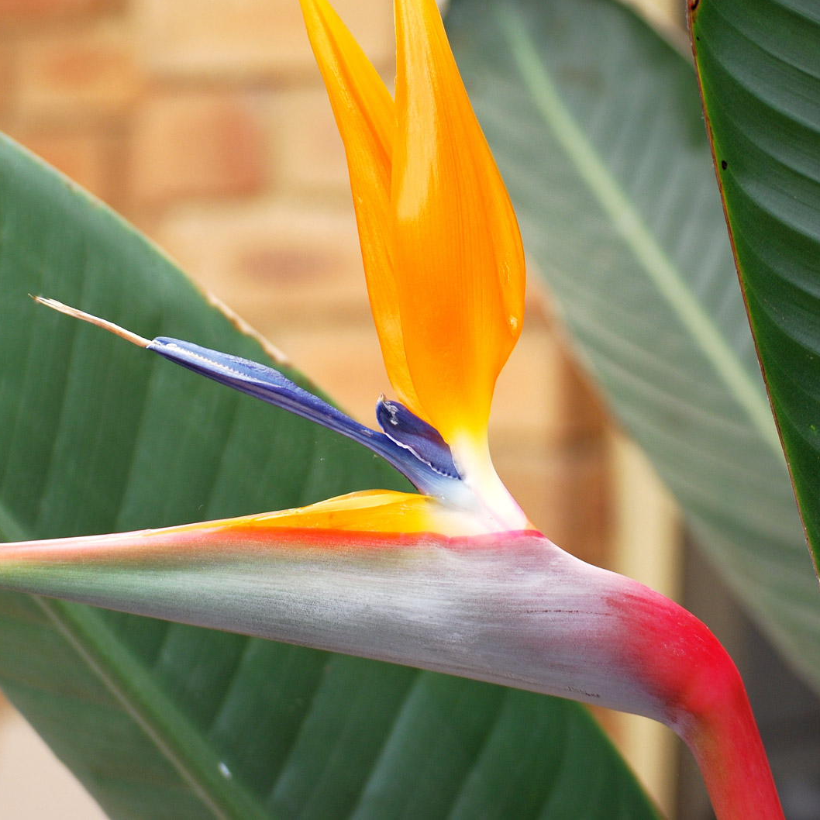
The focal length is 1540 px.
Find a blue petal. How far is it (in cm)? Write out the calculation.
Position in the image: (297, 399)
Edge pixels: (157, 336), (479, 503)
Span in the image = sqrt((479 - 157)^2 + (503 - 336)^2) = 363 px
True span ≈ 6.6 cm
Depth = focal length * true span / span in the image = 1540 * 6.6 / 363 = 28.0 cm
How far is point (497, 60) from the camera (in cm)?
50.3
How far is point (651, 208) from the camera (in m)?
0.504
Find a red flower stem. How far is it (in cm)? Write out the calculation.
Position in the image: (702, 704)
Edge pixels: (639, 588), (764, 818)
Span in the image = sqrt((764 - 639)^2 + (818 - 588)^2) = 262 px
True span ≈ 4.4 cm
Depth = focal length * true span / span in the image = 1540 * 4.4 / 262 = 25.9 cm
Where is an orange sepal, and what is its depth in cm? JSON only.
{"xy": [447, 218], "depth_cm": 26.7}
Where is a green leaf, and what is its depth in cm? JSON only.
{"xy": [638, 257], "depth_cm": 49.9}
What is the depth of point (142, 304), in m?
0.336
